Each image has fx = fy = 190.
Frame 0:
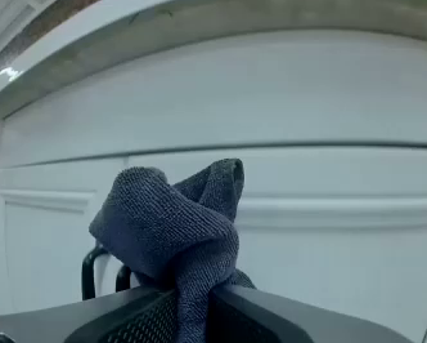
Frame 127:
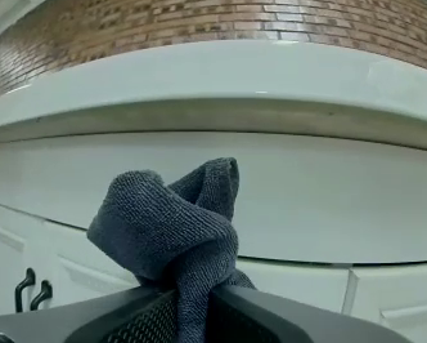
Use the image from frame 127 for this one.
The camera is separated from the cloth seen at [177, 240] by 8.2cm.
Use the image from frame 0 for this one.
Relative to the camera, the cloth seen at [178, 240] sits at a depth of 8.2cm.
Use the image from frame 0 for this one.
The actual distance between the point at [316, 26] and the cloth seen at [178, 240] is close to 18.1cm.
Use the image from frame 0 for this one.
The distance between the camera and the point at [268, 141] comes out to 12.7cm.
